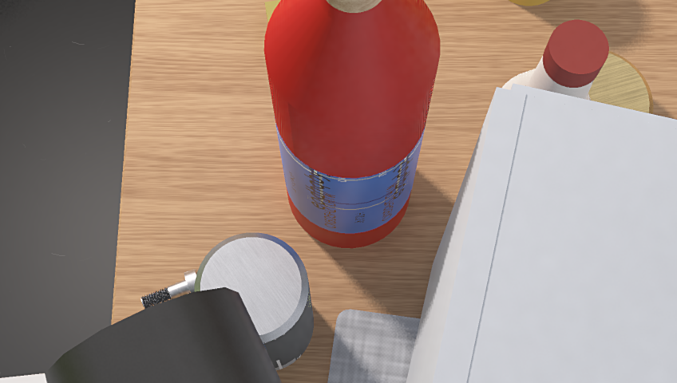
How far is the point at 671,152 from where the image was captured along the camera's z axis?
41.0 cm

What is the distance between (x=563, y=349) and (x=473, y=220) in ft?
0.197

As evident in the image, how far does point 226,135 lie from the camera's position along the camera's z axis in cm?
74.2

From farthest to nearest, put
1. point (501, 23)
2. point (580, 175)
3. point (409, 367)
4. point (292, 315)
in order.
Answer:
point (501, 23) → point (409, 367) → point (292, 315) → point (580, 175)

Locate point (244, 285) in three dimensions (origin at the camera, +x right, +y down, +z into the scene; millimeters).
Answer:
(-54, 54, 583)

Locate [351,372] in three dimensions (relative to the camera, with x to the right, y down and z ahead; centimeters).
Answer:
(0.9, 12.2, 68.7)

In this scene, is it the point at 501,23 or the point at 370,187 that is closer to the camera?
the point at 370,187

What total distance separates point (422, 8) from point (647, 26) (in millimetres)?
331

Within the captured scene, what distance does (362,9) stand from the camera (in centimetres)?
44.2

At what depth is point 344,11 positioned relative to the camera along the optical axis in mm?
443

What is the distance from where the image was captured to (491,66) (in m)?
0.758

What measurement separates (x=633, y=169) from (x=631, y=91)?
12.75 inches

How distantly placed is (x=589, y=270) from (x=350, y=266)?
0.329 metres

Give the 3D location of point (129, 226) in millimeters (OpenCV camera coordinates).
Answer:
(-148, 25, 721)

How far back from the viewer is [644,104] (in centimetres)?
71.1

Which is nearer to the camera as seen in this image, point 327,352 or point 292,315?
point 292,315

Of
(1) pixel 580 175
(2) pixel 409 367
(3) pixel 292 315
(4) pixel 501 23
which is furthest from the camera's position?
(4) pixel 501 23

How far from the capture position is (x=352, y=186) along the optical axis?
58.2 centimetres

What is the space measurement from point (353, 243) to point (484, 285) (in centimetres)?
31.4

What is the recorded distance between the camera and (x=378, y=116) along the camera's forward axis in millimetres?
492

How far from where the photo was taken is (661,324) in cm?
38.9

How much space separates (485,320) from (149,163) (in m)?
0.402

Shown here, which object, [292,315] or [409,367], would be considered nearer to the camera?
[292,315]
